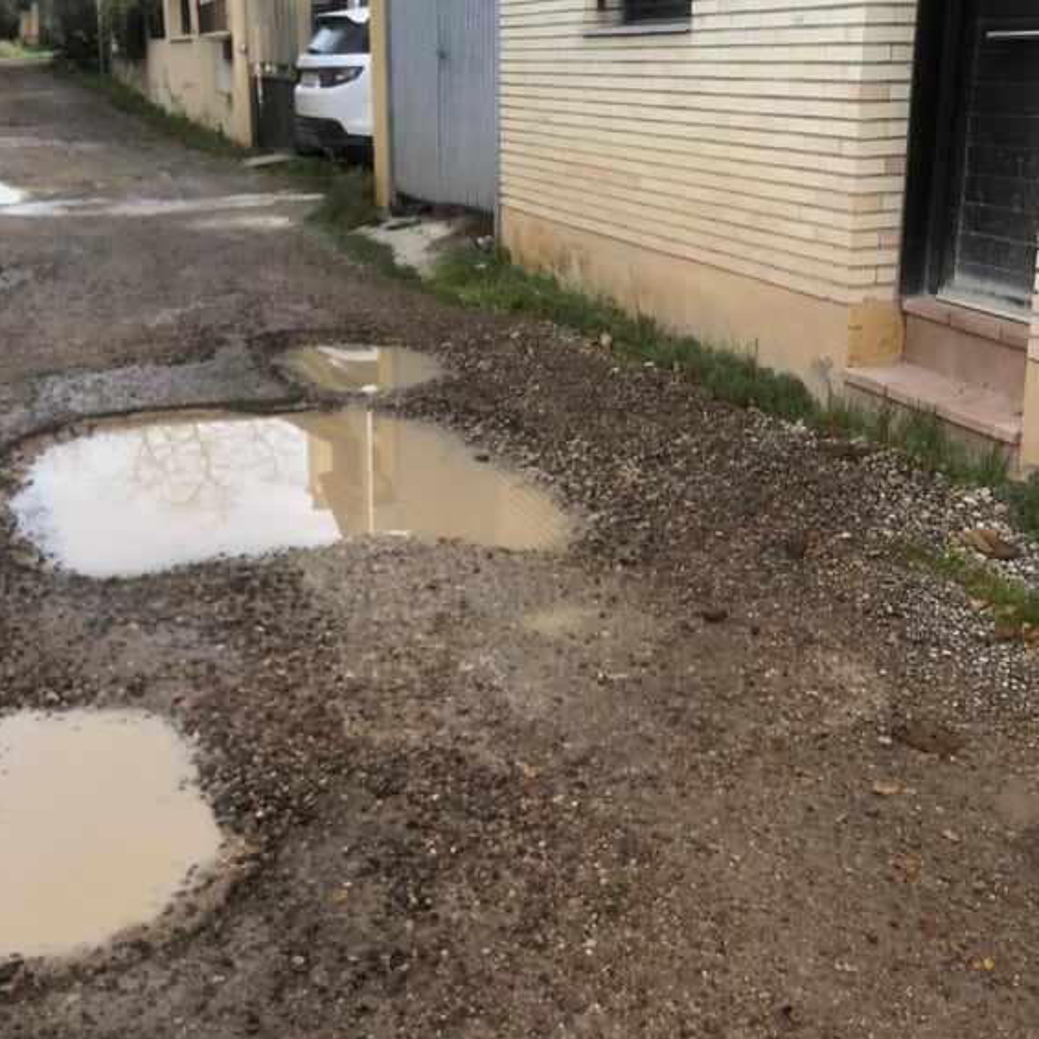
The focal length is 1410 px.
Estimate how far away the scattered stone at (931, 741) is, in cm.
400.8
